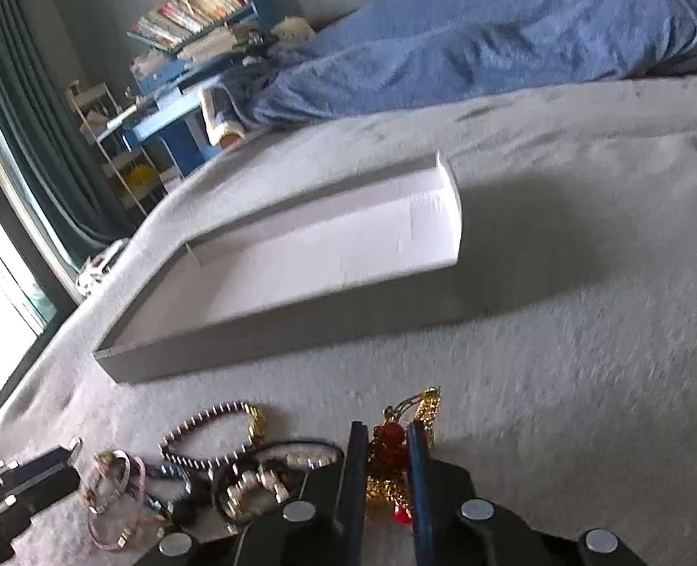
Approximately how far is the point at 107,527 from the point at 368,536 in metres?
0.164

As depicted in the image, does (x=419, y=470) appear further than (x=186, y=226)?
No

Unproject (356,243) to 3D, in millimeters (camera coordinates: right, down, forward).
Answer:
(6, -32, 318)

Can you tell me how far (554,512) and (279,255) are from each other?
1.000ft

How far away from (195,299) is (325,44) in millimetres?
1128

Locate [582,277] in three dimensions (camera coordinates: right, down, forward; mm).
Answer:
(128, -7, 193)

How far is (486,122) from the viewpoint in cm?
51.2

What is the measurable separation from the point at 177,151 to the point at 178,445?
198.0 cm

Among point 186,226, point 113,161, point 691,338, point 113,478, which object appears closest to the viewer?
point 691,338

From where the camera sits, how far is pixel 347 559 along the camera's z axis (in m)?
0.058

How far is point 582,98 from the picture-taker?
0.523 meters

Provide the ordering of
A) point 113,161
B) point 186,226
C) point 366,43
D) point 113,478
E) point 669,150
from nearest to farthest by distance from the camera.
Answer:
1. point 113,478
2. point 669,150
3. point 186,226
4. point 366,43
5. point 113,161

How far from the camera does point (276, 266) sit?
34.4cm

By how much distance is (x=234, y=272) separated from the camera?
37.2cm

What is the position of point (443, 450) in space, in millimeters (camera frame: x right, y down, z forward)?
(37, 66, 144)

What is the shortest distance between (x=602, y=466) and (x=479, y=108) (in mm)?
609

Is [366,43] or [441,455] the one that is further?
[366,43]

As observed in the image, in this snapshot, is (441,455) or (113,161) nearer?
(441,455)

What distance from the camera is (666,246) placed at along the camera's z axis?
0.183 metres

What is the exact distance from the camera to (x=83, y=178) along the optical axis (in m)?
1.740

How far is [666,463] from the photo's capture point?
96 mm

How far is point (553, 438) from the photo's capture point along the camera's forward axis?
0.419 ft

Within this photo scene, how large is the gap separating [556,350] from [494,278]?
7.0 cm
